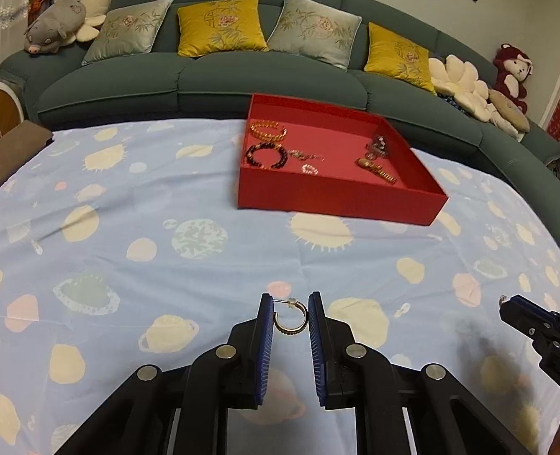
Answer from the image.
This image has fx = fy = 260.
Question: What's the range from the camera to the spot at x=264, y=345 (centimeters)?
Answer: Depth: 8.8 cm.

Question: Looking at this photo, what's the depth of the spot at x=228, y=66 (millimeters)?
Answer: The spot at x=228, y=66 sits about 808 mm away.

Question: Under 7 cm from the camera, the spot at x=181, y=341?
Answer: No.

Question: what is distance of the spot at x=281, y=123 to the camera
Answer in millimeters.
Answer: Estimated at 426 mm.

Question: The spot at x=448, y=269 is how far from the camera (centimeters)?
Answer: The depth is 24.5 cm.

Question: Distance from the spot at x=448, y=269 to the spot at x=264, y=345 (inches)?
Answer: It's about 9.8 in.

